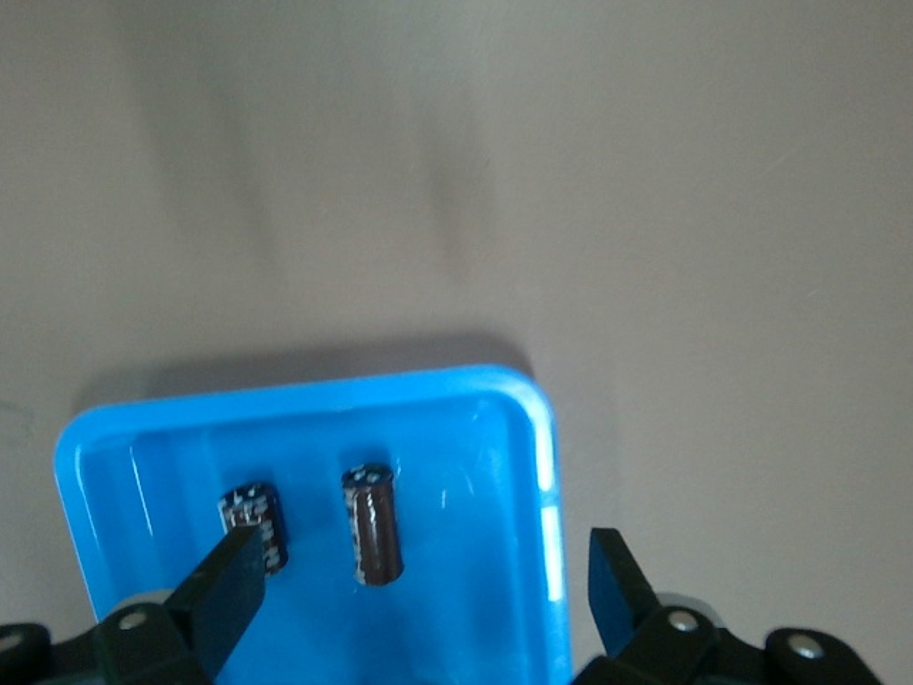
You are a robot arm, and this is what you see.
The dark maroon capacitor seen at (x=368, y=481): how far in front of the fingers, along the direction the hand points? No need to be exact. Don't use digits.
Answer:
thirteen centimetres
For alignment with the dark maroon capacitor seen at (x=368, y=481), is a left correction of the hand required? (yes/no)
Answer:
yes
